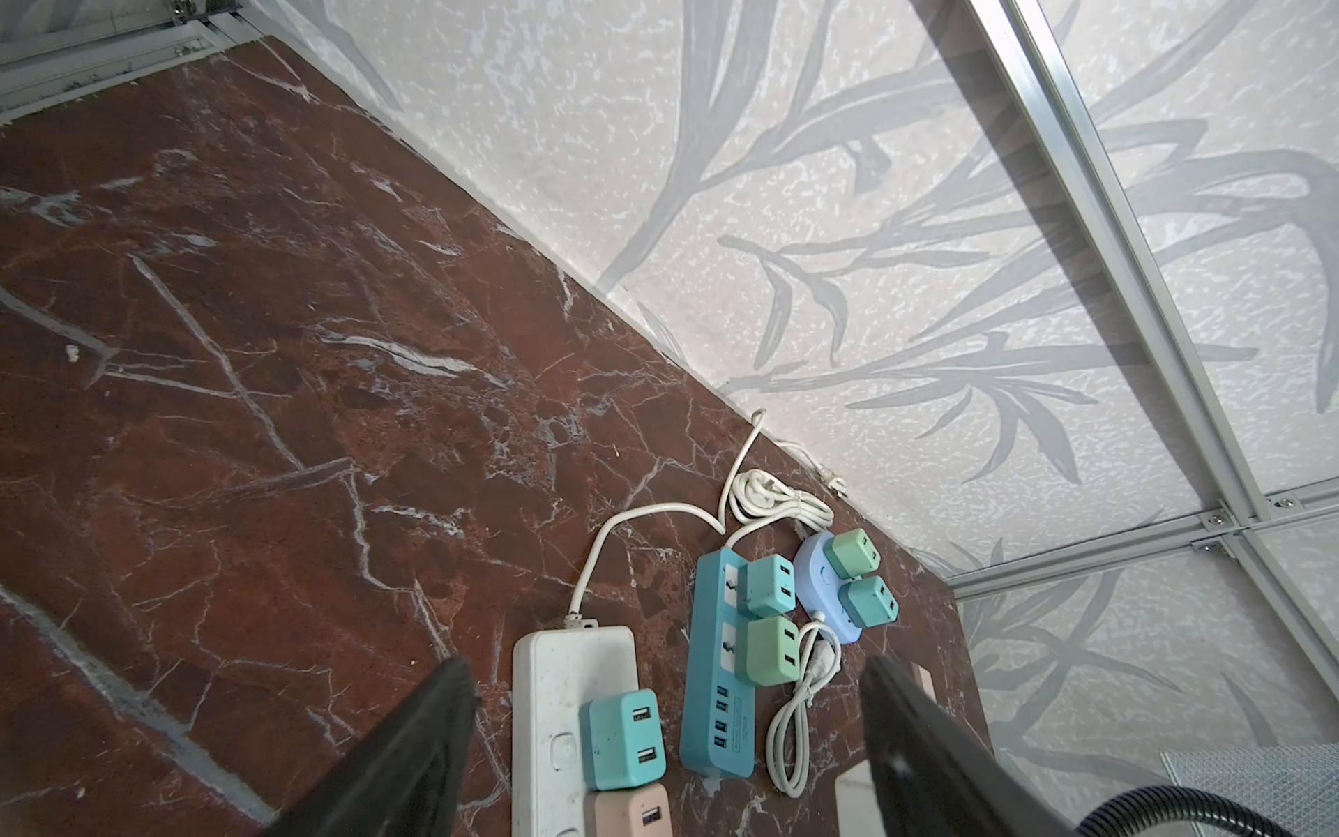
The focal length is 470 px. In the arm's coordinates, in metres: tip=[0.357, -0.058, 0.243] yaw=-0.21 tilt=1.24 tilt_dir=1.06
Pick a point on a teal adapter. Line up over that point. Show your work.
Teal adapter: at (713, 736)
Going straight down, the gripper lands at: (350, 761)
Gap right in the image ≈ 0.225 m
Gap up in the image ≈ 0.020 m
Image right, in the arm's axes = (cos(yaw), sin(yaw)) = (cos(-0.21), sin(-0.21)) = (0.978, -0.208)
Image up, in the arm's axes = (-sin(yaw), cos(yaw)) = (0.208, 0.978)
Move = gap right × image right + gap up × image up = 0.225 × (0.978, -0.208) + 0.020 × (0.208, 0.978) = (0.224, -0.027) m
New position = tip + move = (0.357, -0.058) + (0.224, -0.027) = (0.581, -0.085) m
Distance to move = √(0.224² + (-0.027)²) = 0.226 m
Lined up before moving (within 0.02 m)? 0.226 ≥ 0.02, so no
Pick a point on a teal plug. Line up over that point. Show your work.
Teal plug: at (621, 722)
Going straight down, the gripper lands at: (350, 761)
Gap right in the image ≈ 0.110 m
Gap up in the image ≈ 0.017 m
Image right, in the arm's axes = (cos(yaw), sin(yaw)) = (cos(-0.21), sin(-0.21)) = (0.978, -0.208)
Image up, in the arm's axes = (-sin(yaw), cos(yaw)) = (0.208, 0.978)
Move = gap right × image right + gap up × image up = 0.110 × (0.978, -0.208) + 0.017 × (0.208, 0.978) = (0.111, -0.006) m
New position = tip + move = (0.357, -0.058) + (0.111, -0.006) = (0.468, -0.064) m
Distance to move = √(0.111² + (-0.006)²) = 0.111 m
Lined up before moving (within 0.02 m)? 0.111 ≥ 0.02, so no
